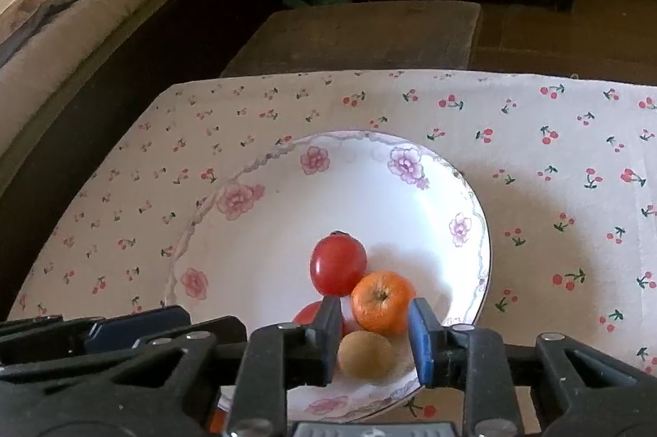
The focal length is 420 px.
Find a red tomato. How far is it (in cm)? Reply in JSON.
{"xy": [339, 257], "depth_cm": 21.9}
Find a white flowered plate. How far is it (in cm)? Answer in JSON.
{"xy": [240, 259], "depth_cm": 25.8}
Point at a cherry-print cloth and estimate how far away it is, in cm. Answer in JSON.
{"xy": [618, 197], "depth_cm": 23.5}
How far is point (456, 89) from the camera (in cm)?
31.9
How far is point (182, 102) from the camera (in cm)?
41.6
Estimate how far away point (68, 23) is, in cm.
33.2
